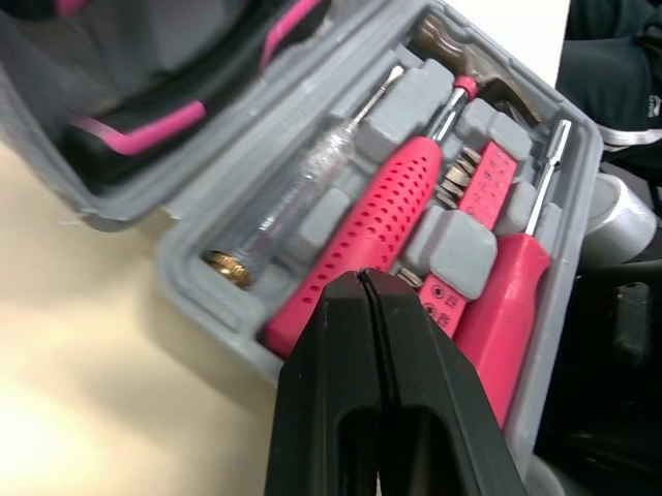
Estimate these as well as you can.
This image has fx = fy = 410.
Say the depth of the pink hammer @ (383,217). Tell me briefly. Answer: About 5.0 inches from the camera.
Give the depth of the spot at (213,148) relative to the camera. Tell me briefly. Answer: About 4.8 inches.
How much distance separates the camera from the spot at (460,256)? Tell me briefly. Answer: Approximately 5.2 inches.
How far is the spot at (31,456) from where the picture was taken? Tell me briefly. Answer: The depth is 3.6 inches.
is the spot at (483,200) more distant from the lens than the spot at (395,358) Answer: Yes.
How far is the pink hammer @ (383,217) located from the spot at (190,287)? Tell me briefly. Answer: roughly 2.4 inches
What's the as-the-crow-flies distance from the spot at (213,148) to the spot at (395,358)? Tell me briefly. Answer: About 3.5 inches.
